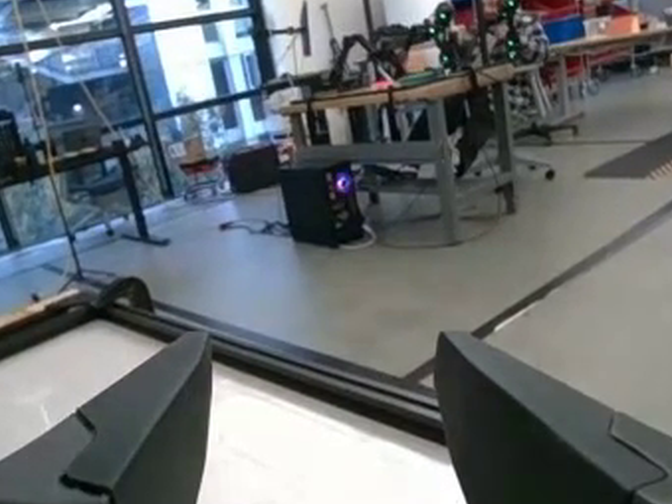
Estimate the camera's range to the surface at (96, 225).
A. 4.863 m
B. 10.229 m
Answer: A
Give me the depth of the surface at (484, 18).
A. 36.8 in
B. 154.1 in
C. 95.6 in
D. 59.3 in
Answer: B
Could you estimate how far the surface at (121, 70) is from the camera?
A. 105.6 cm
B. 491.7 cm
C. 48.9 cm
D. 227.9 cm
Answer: B
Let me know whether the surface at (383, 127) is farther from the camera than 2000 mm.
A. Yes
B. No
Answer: A
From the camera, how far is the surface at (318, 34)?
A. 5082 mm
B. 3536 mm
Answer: A
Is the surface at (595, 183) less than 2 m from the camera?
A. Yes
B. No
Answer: B
